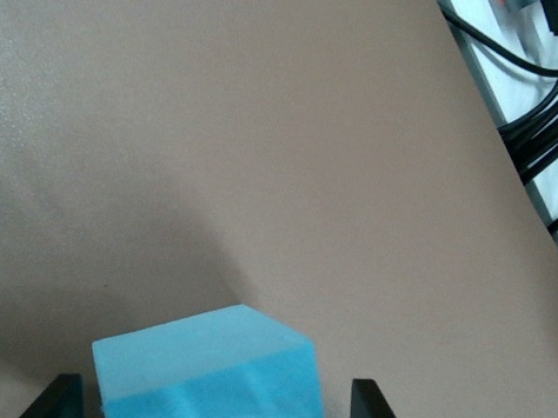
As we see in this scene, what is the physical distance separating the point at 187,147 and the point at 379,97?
95mm

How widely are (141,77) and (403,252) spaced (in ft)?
0.465

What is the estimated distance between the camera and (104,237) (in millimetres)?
165

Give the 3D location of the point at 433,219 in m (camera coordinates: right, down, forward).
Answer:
(0.076, 0.005, 0.231)

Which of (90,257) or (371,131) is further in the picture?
(371,131)

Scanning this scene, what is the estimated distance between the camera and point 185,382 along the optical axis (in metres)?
0.116

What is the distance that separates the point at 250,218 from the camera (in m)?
0.190

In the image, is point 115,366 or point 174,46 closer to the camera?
point 115,366

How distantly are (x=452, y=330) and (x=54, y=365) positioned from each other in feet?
0.614

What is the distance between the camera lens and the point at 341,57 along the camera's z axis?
21.0 centimetres

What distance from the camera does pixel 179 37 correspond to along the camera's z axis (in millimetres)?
178

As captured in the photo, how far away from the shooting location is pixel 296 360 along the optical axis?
129 mm

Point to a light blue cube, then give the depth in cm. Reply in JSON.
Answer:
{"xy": [210, 411], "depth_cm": 11.8}

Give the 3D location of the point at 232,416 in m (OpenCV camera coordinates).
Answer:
(-0.013, 0.056, 0.121)

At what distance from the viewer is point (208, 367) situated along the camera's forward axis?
0.122 meters

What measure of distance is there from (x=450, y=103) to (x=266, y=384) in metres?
0.175

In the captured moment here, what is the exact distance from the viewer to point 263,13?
193 millimetres

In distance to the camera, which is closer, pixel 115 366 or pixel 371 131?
pixel 115 366
